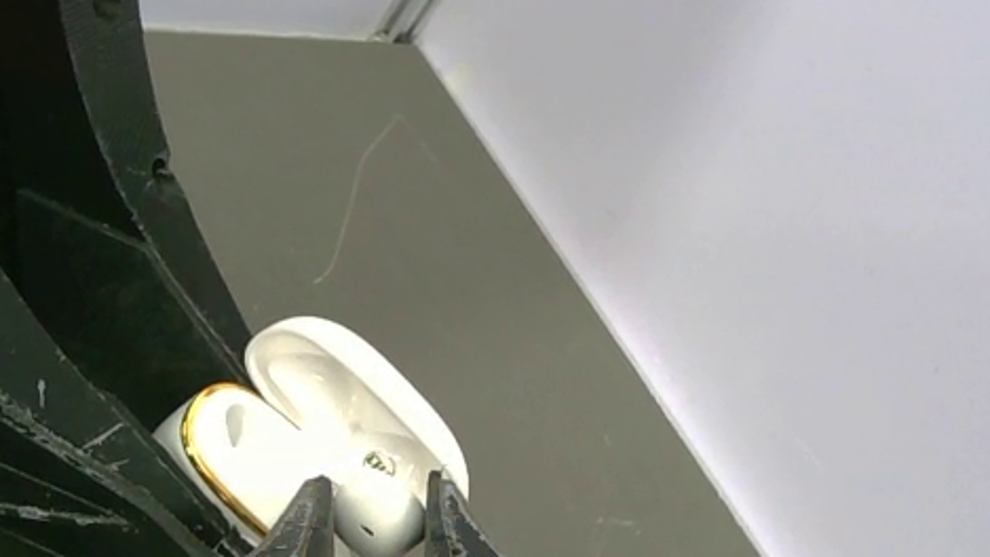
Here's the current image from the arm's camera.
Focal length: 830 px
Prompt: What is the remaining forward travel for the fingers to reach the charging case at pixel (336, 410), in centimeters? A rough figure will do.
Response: That'd be 2 centimeters.

